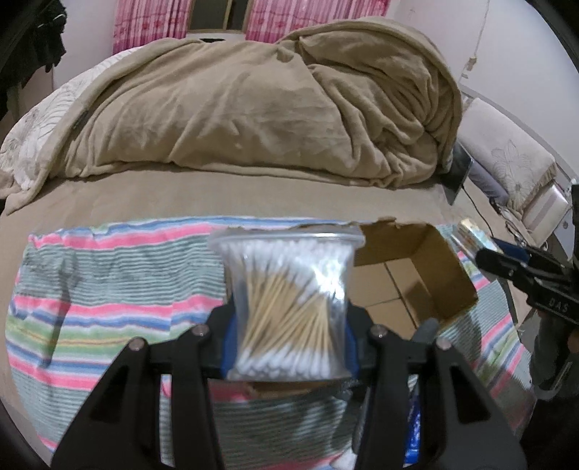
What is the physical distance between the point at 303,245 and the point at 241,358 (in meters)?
0.056

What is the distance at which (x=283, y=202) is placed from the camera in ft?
1.156

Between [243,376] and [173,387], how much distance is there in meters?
0.034

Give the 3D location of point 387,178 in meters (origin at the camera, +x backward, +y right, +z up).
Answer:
(-0.464, 0.230, 0.128)

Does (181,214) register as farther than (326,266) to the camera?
Yes

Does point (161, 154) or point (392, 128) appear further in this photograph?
point (392, 128)

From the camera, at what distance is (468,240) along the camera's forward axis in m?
0.150

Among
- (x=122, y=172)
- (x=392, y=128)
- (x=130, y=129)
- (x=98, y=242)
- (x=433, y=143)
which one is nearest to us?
(x=98, y=242)

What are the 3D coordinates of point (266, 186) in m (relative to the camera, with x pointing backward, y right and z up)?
(-0.368, -0.036, 0.080)

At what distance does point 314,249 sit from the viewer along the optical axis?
9.7 centimetres

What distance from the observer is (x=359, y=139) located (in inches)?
15.06

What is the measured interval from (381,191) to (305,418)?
0.451 metres

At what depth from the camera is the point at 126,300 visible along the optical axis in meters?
0.175

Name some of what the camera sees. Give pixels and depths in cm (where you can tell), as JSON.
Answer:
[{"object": "open cardboard box", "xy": [446, 275], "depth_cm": 22.4}, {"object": "blue packet", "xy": [412, 430]}]

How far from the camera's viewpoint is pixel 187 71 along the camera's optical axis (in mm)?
333

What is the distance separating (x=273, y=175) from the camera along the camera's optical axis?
39.0 cm

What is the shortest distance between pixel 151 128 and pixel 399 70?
47.1 centimetres

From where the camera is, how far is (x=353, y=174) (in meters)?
0.433
